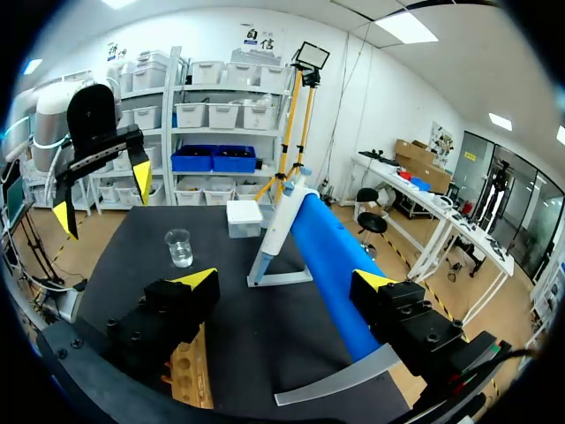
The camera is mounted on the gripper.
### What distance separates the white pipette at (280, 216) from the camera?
26.7 cm

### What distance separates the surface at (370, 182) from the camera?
288.0 cm

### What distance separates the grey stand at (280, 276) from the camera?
43.5 cm

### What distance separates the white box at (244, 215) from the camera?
56.3 cm

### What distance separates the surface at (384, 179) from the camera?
181.1 cm

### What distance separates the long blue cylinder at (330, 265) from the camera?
18.3 cm

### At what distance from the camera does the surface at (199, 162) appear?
158.5 cm

